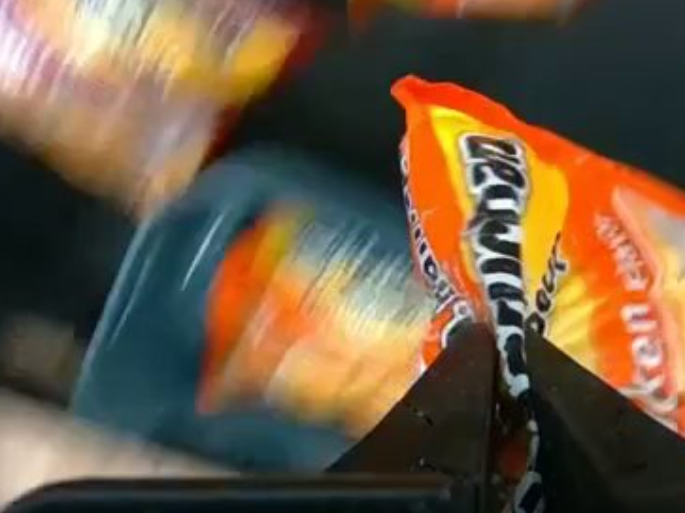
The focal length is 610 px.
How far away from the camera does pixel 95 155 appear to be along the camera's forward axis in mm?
275

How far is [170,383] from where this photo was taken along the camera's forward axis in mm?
310

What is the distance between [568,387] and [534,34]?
0.789ft

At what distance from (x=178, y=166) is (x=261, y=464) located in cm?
17.0

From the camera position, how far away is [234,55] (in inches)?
9.98

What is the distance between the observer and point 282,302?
273 millimetres

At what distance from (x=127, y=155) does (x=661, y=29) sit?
25.0cm

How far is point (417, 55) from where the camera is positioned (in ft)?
0.92

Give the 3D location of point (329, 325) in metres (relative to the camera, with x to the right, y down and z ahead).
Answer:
(-0.005, 0.030, 0.274)

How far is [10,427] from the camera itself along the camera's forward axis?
15.50 inches

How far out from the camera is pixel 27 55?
0.816 ft

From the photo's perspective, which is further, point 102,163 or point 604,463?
point 102,163

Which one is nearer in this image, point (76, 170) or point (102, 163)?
point (102, 163)

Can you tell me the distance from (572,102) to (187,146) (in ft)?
0.60

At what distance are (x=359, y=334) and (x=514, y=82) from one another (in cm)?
14.1

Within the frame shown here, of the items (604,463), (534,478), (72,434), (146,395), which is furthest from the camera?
(72,434)

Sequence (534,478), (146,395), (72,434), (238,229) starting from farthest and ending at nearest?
(72,434), (146,395), (238,229), (534,478)

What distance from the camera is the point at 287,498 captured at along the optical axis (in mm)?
36

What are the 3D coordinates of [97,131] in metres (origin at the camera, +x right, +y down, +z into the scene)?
(-0.098, -0.051, 0.265)

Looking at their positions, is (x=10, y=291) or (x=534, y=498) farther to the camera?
(x=10, y=291)

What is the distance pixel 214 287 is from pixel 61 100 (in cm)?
9.4

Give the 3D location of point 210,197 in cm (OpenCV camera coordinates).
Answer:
(-5.3, -2.5, 26.4)

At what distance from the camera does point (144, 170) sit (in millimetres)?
280
